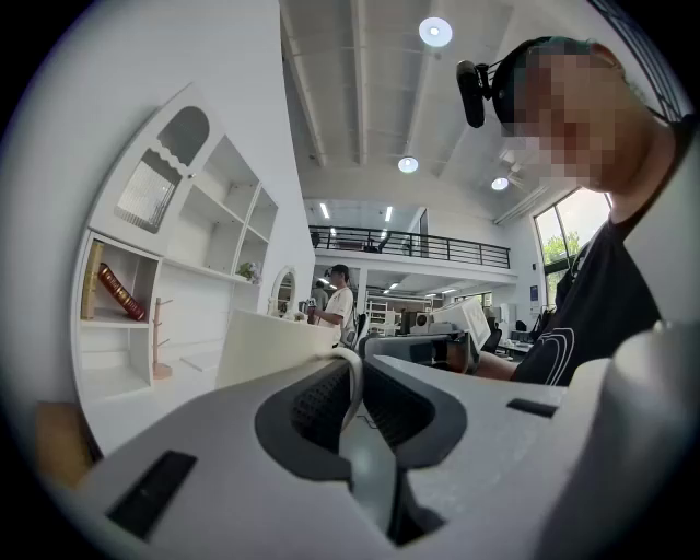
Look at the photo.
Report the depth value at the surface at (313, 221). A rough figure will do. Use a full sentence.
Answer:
From where the picture was taken, the surface at (313, 221) is about 6.1 m away.
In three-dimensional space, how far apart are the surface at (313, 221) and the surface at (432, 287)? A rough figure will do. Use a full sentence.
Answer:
Taking depth into account, the surface at (313, 221) and the surface at (432, 287) are 5.4 m apart.
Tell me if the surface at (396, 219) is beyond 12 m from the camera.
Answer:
nope
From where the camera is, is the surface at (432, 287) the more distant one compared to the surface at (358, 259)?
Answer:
yep
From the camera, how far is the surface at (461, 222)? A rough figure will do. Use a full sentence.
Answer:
The surface at (461, 222) is at a depth of 5.1 m.
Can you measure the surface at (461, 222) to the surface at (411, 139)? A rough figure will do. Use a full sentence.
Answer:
Measured in 3D, the distance from the surface at (461, 222) to the surface at (411, 139) is 3.3 m.
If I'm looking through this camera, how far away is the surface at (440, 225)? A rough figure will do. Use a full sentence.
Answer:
In camera coordinates, the surface at (440, 225) has a depth of 5.1 m.
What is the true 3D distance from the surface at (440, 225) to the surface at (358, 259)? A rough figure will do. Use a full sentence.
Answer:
A string stretched from the surface at (440, 225) to the surface at (358, 259) would measure 3.1 m.
